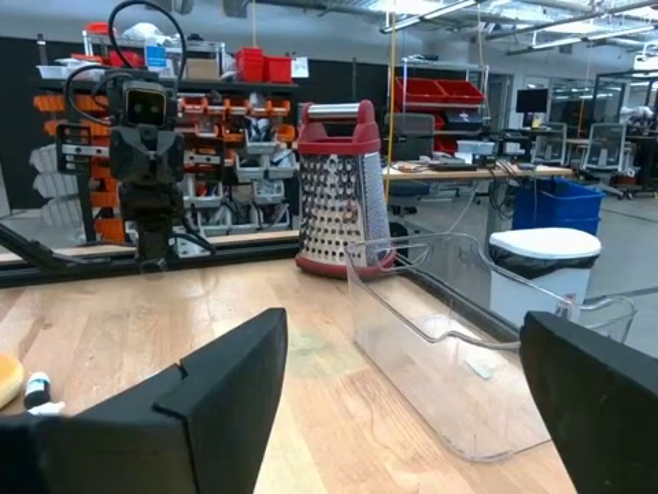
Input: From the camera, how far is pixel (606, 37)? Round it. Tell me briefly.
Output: Estimated at 5.2 m.
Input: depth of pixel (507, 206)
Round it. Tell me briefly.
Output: About 3.2 m.
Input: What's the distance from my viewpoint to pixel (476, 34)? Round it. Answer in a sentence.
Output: I'd estimate 5.1 m.
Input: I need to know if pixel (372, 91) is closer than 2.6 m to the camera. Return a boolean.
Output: false
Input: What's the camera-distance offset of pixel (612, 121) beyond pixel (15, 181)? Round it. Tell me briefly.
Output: Roughly 1.6 m farther from the camera.
